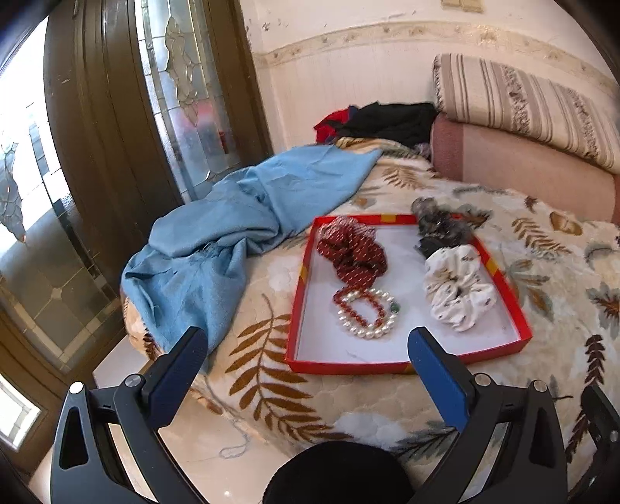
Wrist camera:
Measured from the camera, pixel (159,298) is 335 millimetres away.
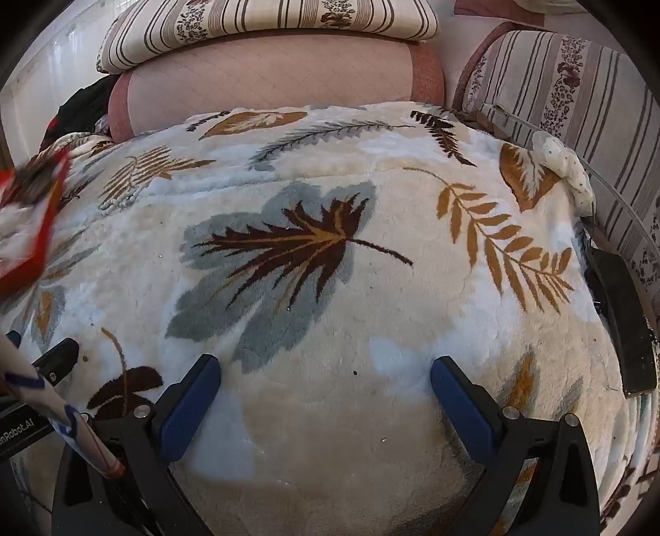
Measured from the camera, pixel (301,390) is 100 millimetres away.
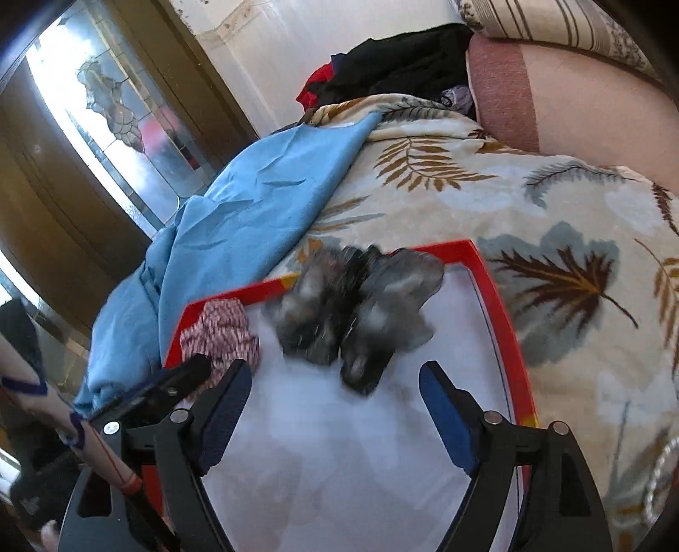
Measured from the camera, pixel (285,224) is 296 millimetres away.
